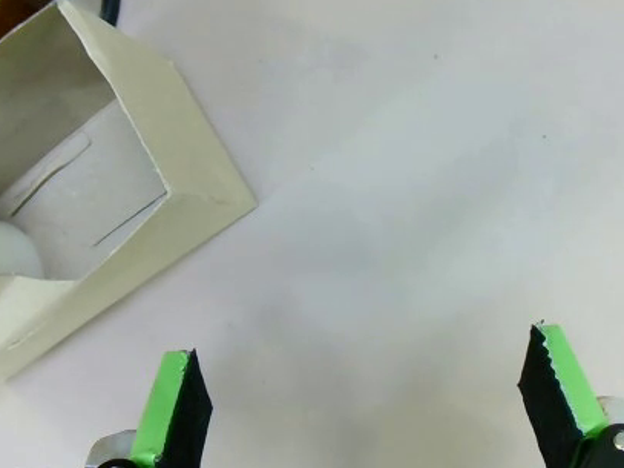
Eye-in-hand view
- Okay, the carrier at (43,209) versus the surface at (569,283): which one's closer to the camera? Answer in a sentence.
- The surface at (569,283) is the nearer one.
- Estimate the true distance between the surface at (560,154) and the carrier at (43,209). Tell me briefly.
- Looks like 252 mm.
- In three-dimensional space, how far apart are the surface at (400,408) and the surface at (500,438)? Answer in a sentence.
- That's roughly 47 mm.
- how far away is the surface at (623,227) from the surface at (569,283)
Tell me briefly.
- Somewhere around 35 mm.
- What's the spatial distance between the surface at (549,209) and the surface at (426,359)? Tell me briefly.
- Somewhere around 84 mm.
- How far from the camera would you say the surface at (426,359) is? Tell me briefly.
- Close to 233 mm.
